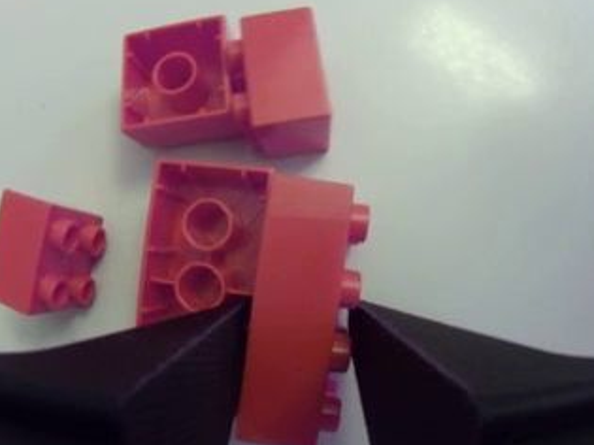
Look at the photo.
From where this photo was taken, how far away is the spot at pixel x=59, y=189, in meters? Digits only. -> 0.13
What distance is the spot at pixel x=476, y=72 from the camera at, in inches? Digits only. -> 5
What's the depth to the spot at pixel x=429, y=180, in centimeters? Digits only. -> 12
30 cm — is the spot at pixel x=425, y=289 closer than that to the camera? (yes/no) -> yes
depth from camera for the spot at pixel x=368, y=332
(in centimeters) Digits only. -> 9
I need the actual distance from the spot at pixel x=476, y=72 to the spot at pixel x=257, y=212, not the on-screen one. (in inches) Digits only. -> 3
